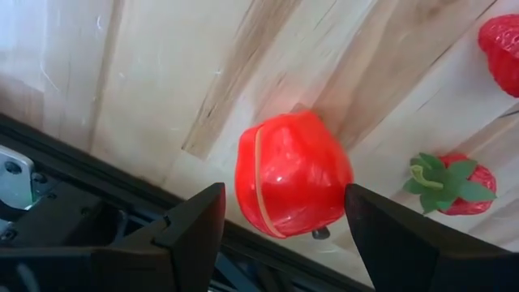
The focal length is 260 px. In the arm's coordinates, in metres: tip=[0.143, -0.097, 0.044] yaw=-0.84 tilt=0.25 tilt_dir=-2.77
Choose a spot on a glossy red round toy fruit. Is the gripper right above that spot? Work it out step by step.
Glossy red round toy fruit: pixel (294, 173)
Where the gripper would land: (286, 183)
Offset right in the picture ≈ 0.004 m
Offset up in the picture ≈ 0.004 m
Picture right, in the arm's axes = (cos(yaw), sin(yaw)) = (cos(-0.84), sin(-0.84)) = (0.667, -0.745)
Picture up, in the arm's axes = (-sin(yaw), cos(yaw)) = (0.745, 0.667)
Move = offset right × picture right + offset up × picture up = 0.004 × (0.667, -0.745) + 0.004 × (0.745, 0.667) = (0.006, 0.000) m
Target = tip + move = (0.143, -0.097) + (0.006, 0.000) = (0.149, -0.097) m
Distance to move = √(0.006² + 0.000²) = 0.006 m
Lined up (within 0.02 m)? 0.006 < 0.02, so yes
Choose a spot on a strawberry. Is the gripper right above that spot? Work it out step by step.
Strawberry: pixel (452, 182)
Where the gripper would land: (286, 183)
Offset right in the picture ≈ 0.086 m
Offset up in the picture ≈ -0.012 m
Picture right, in the arm's axes = (cos(yaw), sin(yaw)) = (cos(-0.84), sin(-0.84)) = (0.667, -0.745)
Picture up, in the arm's axes = (-sin(yaw), cos(yaw)) = (0.745, 0.667)
Move = offset right × picture right + offset up × picture up = 0.086 × (0.667, -0.745) + (-0.012) × (0.745, 0.667) = (0.048, -0.072) m
Target = tip + move = (0.143, -0.097) + (0.048, -0.072) = (0.191, -0.169) m
Distance to move = √(0.048² + (-0.072)²) = 0.087 m
Lined up (within 0.02 m)? 0.087 ≥ 0.02, so no
